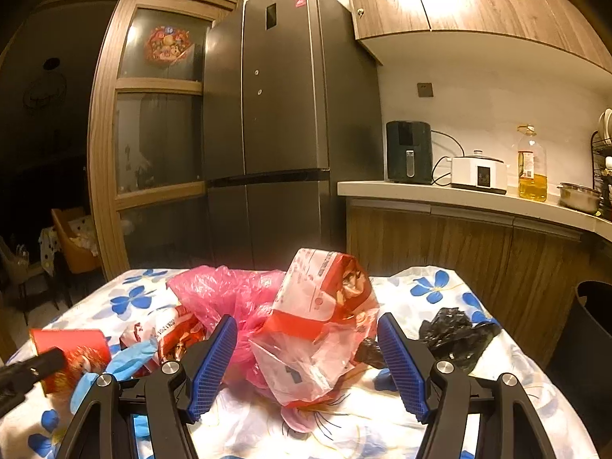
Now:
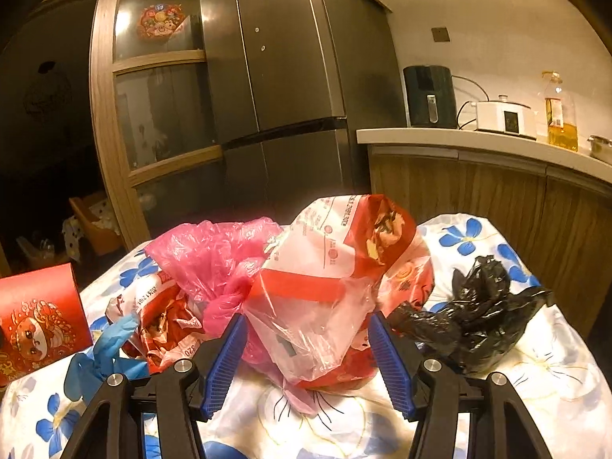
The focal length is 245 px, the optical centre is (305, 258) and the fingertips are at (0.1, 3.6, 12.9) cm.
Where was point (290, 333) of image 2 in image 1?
[293, 364]
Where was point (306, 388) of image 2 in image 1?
[307, 409]
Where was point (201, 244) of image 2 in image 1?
[225, 287]
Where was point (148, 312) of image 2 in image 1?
[167, 342]
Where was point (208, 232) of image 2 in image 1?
[226, 276]
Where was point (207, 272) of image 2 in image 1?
[229, 310]
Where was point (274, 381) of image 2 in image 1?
[279, 404]
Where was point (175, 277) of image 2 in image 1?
[194, 311]
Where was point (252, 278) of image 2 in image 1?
[267, 318]
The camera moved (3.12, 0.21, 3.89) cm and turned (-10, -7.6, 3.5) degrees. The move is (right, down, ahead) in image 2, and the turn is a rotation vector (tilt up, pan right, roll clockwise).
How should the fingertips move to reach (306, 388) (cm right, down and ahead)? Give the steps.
In image 1: (307, 409)
Lens distortion: large, but it mostly cancels out here
Corrected for the turn = (307, 409) rotated by (10, 7.6, -3.5) degrees = (346, 355)
Parallax in x = 346 - 306 = 40 px
Pixels from centre = 346 - 305 = 41 px
Depth = (focal length * move right - pixels from centre * move ahead) / parallax = (245 * 3.12 - 41 * 3.89) / 40 = (764.4 - 159.49) / 40 = 604.91 / 40 = 15.1 cm
Right of the camera: about 0.1 cm
Down from the camera: about 8.9 cm
Offset = (right, down, depth) - fingertips = (0.1, 8.9, 15.1) - (0.1, 3.6, 12.9) = (0.0, 5.3, 2.2) cm
Between the fingers? no
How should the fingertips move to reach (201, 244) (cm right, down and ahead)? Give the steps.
In image 1: (225, 287)
Lens distortion: small
Corrected for the turn = (225, 287) rotated by (10, 7.6, -3.5) degrees = (261, 247)
Parallax in x = 261 - 201 = 60 px
Pixels from centre = 261 - 305 = -44 px
Depth = (focal length * move right - pixels from centre * move ahead) / parallax = (245 * 3.12 - (-44) * 3.89) / 60 = (764.4 - (-171.16)) / 60 = 935.56 / 60 = 15.6 cm
Right of the camera: about -7.1 cm
Down from the camera: about -0.9 cm
Offset = (right, down, depth) - fingertips = (-7.1, -0.9, 15.6) - (0.1, 3.6, 12.9) = (-7.2, -4.5, 2.7) cm
Between the fingers? no
